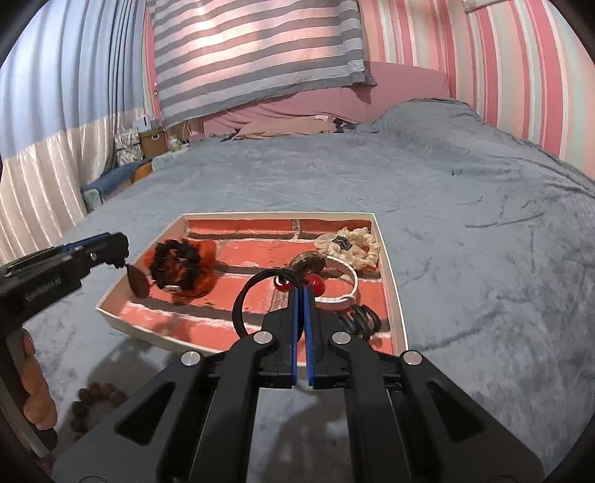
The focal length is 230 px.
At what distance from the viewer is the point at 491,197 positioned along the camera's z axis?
0.352 metres

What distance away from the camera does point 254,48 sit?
1.260 m

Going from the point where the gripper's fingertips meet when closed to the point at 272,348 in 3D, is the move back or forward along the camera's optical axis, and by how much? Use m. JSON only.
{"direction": "back", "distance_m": 0.054}

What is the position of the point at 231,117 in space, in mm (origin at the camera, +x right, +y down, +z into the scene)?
(-519, -930, 1581)

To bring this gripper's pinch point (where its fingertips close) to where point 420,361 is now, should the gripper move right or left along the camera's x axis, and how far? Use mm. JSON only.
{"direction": "right", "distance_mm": 41}

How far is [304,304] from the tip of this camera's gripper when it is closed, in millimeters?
21

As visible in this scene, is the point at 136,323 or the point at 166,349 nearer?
the point at 166,349

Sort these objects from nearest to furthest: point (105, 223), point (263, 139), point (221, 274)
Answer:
point (221, 274) < point (105, 223) < point (263, 139)

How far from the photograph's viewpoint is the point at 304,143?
102.2cm

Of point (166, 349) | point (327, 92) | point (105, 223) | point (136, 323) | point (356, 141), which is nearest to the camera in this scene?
point (166, 349)

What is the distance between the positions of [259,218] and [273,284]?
0.443ft

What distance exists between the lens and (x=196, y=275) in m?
0.251

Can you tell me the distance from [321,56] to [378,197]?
1444mm

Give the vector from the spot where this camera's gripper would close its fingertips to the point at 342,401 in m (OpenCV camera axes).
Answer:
(0.035, 0.095, 0.017)

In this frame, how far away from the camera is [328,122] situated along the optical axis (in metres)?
1.414

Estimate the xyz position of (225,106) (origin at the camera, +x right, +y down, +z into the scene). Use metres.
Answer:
(-0.551, -1.004, 1.511)

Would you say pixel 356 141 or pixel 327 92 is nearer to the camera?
pixel 356 141

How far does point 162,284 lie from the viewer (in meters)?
0.229

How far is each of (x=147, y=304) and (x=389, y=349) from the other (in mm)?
285

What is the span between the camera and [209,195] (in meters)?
0.545

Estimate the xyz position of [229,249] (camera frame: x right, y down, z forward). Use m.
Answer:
(-0.103, 0.019, 0.339)

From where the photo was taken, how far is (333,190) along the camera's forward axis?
0.508 meters

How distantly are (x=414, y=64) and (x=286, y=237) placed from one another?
192.0 cm

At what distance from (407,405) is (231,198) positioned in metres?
0.521

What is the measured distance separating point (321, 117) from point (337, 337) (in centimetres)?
166.4

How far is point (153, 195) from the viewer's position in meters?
0.622
